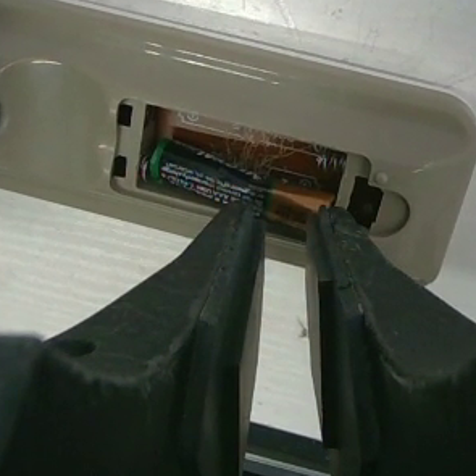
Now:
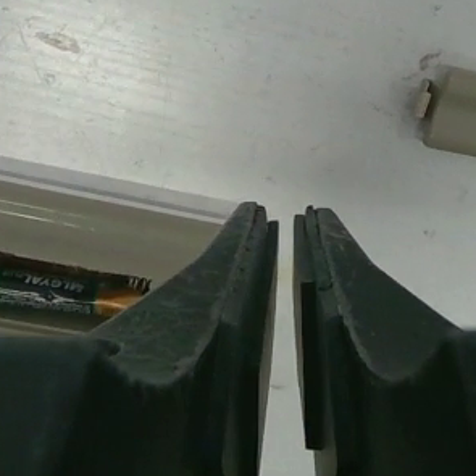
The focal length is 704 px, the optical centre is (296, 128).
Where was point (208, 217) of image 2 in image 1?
[420, 82]
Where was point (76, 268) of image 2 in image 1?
[253, 144]
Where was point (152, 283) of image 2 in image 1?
[350, 162]
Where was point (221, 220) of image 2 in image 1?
[438, 94]
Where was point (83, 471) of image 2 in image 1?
on the gripper
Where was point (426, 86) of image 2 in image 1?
out of view
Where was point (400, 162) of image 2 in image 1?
out of view
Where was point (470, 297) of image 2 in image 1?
out of view
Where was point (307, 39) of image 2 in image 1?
out of view
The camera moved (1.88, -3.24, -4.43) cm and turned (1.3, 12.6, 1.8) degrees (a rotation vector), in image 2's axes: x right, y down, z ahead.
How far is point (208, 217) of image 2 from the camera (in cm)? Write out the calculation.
In image 1: (420, 82)
Lens distortion: small
Corrected for the turn = (420, 82) rotated by (-1.3, -12.6, -1.8) degrees = (263, 97)
Shift in y = 97 - 217 = -120 px
Pixels from centre = 97 - 128 = -31 px
Depth = (focal length × move down - pixels from centre × move ahead) / shift = (704 × (-3.24) - (-31) × (-4.43)) / (-120) = (-2280.96 - 137.33) / (-120) = -2418.29 / (-120) = 20.2 cm
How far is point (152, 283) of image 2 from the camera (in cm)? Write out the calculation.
In image 1: (350, 162)
Lens distortion: small
Corrected for the turn = (350, 162) rotated by (-1.3, -12.6, -1.8) degrees = (196, 179)
Shift in y = 179 - 283 = -104 px
Pixels from centre = 179 - 128 = 51 px
Depth = (focal length × move down - pixels from centre × move ahead) / shift = (704 × (-3.24) - 51 × (-4.43)) / (-104) = (-2280.96 - (-225.93)) / (-104) = -2055.03 / (-104) = 19.8 cm
